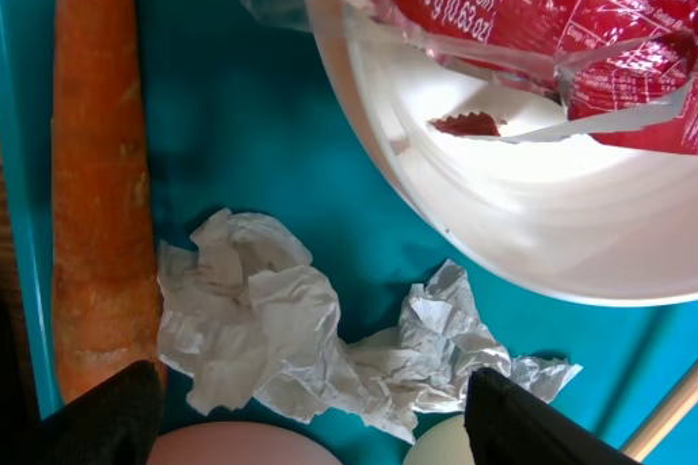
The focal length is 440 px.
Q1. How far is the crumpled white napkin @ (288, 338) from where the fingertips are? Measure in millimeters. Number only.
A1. 25

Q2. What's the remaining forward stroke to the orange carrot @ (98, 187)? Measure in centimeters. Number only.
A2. 2.2

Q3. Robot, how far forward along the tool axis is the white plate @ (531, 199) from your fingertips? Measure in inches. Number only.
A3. 1.8

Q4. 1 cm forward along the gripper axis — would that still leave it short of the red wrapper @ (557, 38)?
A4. Yes

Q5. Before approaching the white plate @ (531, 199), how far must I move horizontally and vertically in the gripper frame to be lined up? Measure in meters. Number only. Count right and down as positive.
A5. [0.062, -0.025]

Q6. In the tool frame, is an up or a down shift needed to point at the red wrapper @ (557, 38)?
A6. up

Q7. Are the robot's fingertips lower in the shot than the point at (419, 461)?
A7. No

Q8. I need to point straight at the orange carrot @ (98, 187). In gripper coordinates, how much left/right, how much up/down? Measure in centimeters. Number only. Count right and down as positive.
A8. [-4.8, -3.7]

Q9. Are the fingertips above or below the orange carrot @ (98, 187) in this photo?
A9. Below

